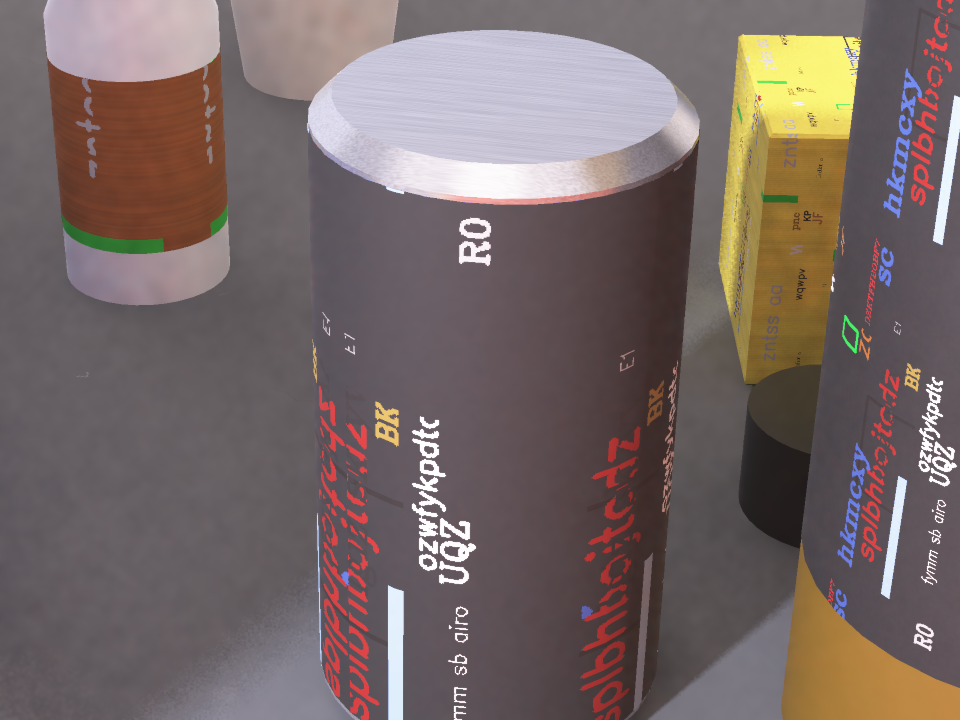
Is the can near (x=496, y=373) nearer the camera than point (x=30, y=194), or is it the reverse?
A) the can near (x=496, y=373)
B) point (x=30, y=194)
A
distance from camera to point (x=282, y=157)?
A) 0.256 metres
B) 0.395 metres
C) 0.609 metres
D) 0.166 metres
C
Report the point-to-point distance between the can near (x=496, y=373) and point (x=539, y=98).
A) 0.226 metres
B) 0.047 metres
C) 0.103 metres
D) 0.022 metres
B
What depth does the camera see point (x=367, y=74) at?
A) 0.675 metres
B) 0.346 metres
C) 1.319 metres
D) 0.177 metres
B
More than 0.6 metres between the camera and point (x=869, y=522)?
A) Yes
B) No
B
